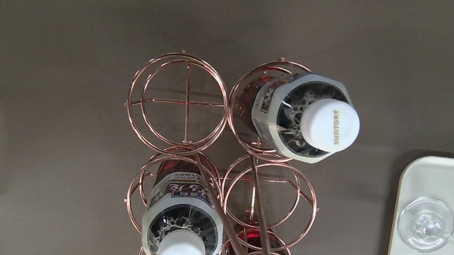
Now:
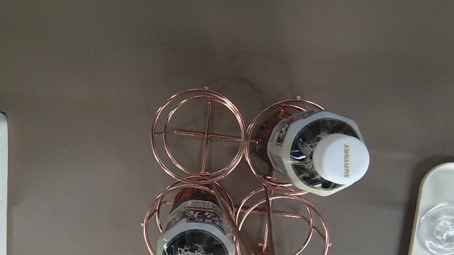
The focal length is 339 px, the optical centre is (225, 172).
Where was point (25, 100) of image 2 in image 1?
[14, 91]
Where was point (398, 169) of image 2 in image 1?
[378, 162]
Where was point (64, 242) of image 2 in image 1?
[48, 232]
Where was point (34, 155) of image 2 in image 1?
[21, 145]
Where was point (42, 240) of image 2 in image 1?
[26, 229]
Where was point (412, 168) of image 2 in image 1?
[391, 162]
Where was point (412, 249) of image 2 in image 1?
[393, 243]
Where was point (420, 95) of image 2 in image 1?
[398, 90]
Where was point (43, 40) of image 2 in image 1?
[32, 32]
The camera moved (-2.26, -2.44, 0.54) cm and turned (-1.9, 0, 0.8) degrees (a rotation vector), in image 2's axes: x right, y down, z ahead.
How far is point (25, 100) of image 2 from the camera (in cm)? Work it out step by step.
In image 1: (14, 91)
Lens distortion: small
Corrected for the turn = (14, 91) rotated by (1.9, 0, -0.8) degrees = (11, 82)
Parallax in y = 82 - 100 = -18 px
Pixels from centre = 82 - 172 = -90 px
Depth = (focal length * move down - pixels from centre * move ahead) / parallax = (339 * (-2.44) - (-90) * 0.54) / (-18) = (-827.16 - (-48.6)) / (-18) = -778.56 / (-18) = 43.3 cm
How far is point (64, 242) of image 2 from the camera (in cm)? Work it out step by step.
In image 1: (48, 232)
Lens distortion: small
Corrected for the turn = (48, 232) rotated by (1.9, 0, -0.8) degrees = (50, 223)
Parallax in y = 223 - 242 = -19 px
Pixels from centre = 223 - 172 = 51 px
Depth = (focal length * move down - pixels from centre * move ahead) / parallax = (339 * (-2.44) - 51 * 0.54) / (-19) = (-827.16 - 27.54) / (-19) = -854.7 / (-19) = 45.0 cm
